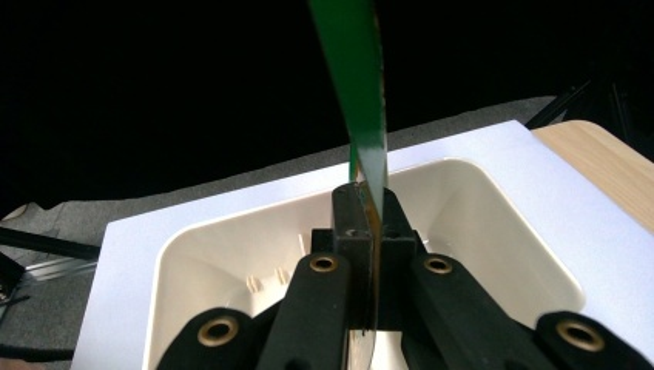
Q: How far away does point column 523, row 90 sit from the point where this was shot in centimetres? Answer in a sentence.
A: The estimated depth of point column 523, row 90 from the camera is 120.3 cm.
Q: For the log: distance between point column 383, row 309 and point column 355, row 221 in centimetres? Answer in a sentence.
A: Measured point to point, point column 383, row 309 and point column 355, row 221 are 2.2 cm apart.
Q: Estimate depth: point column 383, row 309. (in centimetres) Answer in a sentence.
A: Measured from the camera, point column 383, row 309 is 7.8 cm away.
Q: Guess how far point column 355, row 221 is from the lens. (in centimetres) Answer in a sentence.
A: The estimated depth of point column 355, row 221 from the camera is 8.6 cm.
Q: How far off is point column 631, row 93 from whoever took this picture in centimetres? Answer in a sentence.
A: The distance between the lens and point column 631, row 93 is 106.7 cm.
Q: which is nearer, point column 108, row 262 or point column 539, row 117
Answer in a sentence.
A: Depth-wise, of point column 108, row 262 and point column 539, row 117, the nearer is point column 108, row 262.
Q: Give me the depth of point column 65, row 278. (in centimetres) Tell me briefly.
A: The depth of point column 65, row 278 is 114.4 cm.
